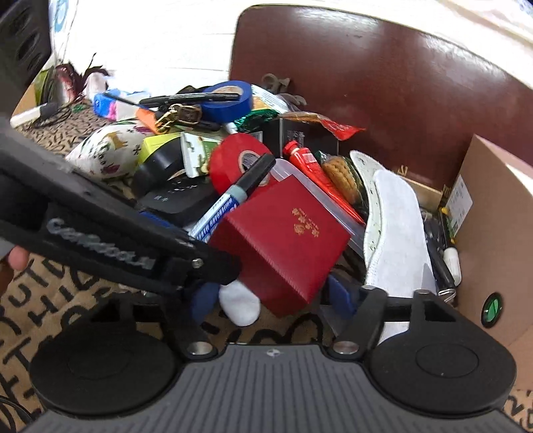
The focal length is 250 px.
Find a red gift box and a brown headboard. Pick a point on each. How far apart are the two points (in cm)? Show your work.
Red gift box: at (287, 242), depth ≈ 14.6 cm
Brown headboard: at (420, 94), depth ≈ 26.1 cm
Gap across the image ≈ 26.0 cm
Depth gap = 26.1 − 14.6 = 11.5 cm
Straight-line distance = √(gap across the image² + depth gap²) = √(26.0² + 11.5²) = 28.4 cm
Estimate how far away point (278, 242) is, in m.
0.143
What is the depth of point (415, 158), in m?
0.304
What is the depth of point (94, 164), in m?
0.198
